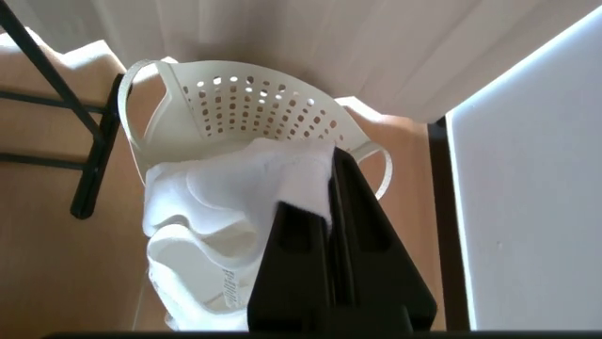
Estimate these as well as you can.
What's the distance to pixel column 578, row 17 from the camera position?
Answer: 61.9 cm
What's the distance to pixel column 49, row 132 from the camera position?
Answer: 76.5 cm
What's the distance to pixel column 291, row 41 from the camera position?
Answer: 74.6 cm
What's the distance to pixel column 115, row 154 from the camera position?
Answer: 78.9 cm
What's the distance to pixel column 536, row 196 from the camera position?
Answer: 67.6 cm
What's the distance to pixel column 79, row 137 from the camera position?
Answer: 78.0 cm
